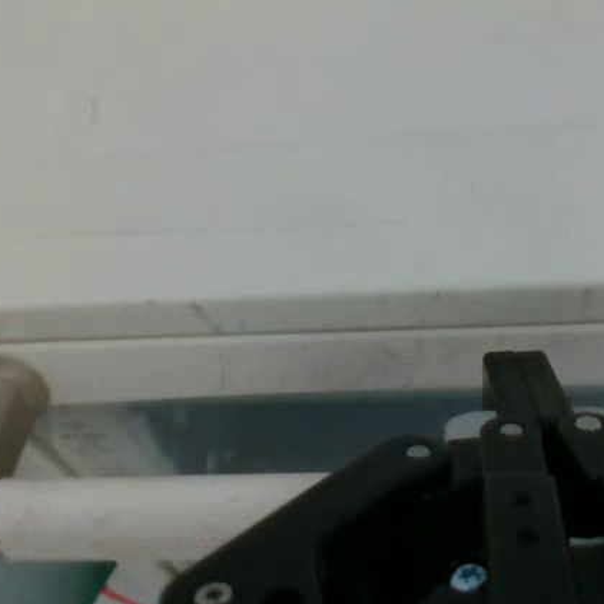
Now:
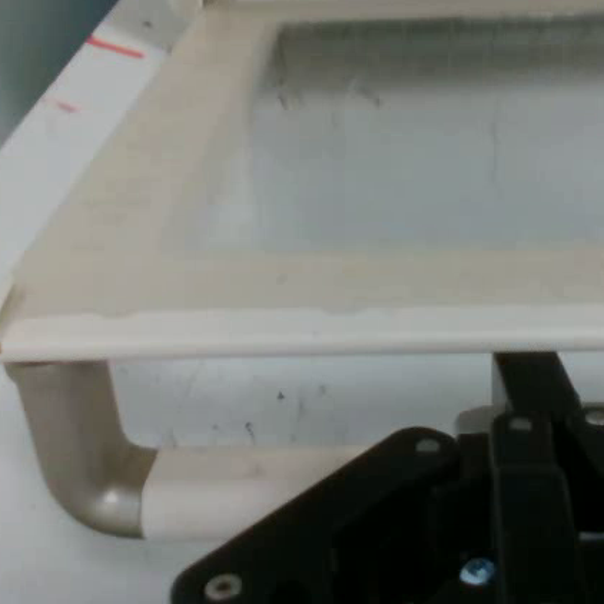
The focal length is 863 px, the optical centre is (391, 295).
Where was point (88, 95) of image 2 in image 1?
out of view
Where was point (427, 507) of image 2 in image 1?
moved
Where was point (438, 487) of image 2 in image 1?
moved
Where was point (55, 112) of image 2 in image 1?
out of view
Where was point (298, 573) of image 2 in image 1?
on the gripper
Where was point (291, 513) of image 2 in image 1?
on the gripper
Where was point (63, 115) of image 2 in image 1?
out of view
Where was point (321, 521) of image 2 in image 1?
on the gripper
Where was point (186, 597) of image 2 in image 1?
on the gripper
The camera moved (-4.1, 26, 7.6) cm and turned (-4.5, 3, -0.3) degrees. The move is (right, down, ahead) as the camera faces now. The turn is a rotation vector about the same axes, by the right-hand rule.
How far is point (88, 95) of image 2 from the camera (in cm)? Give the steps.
In image 1: out of view, so can't triangulate
Estimated depth ≈ 39.9 cm
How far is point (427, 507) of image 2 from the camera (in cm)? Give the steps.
In image 1: it moved, so can't triangulate
Estimated depth ≈ 13.3 cm
